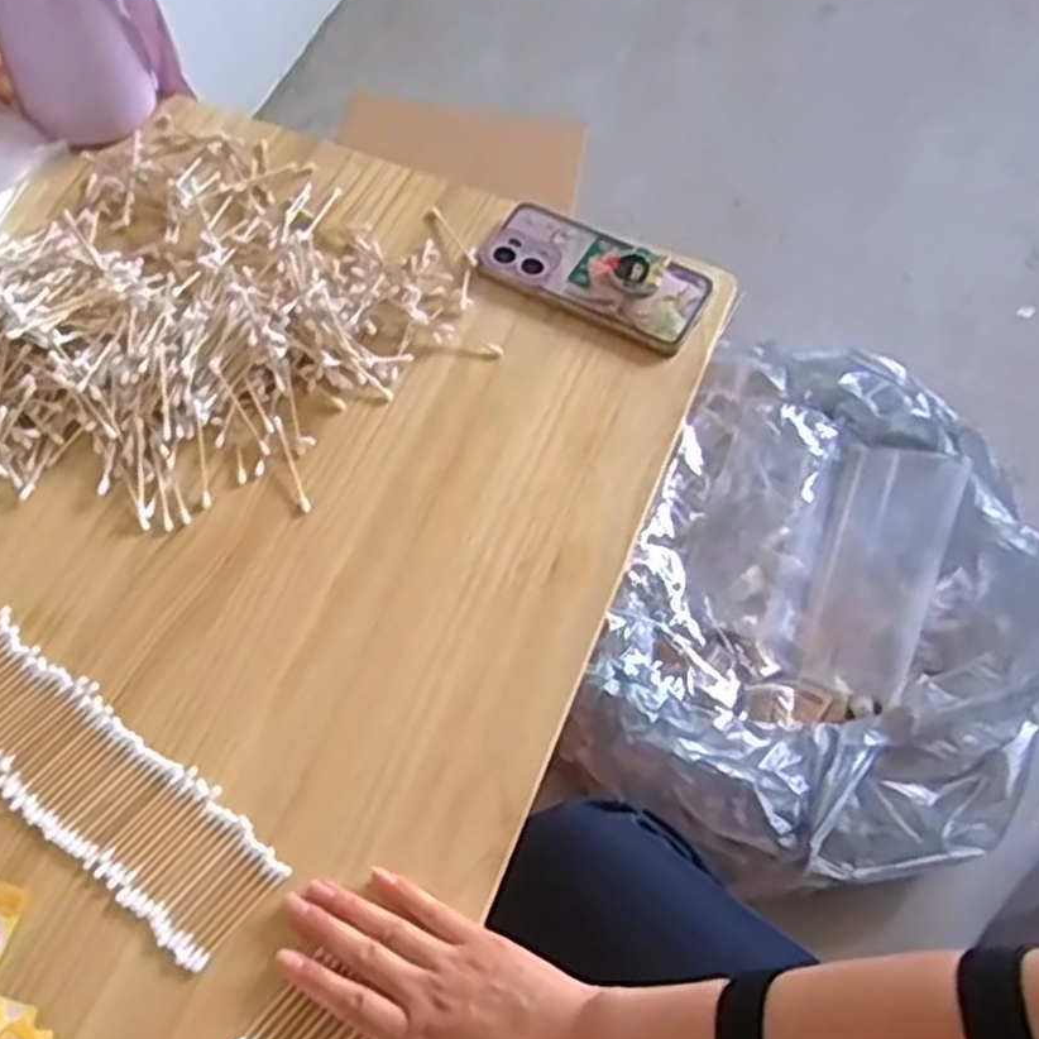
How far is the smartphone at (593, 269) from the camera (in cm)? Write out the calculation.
Opposite edges: (492, 231), (698, 321)
Physical size parallel to the image plane ≈ 16.3 cm
Size in pixels = √((698 − 492)² + (321 − 231)²) = 225 px
Focal length ≈ 990 px
Depth = focal length × physical size / size in pixels = 990 × 16.3 / 225 = 71.7 cm
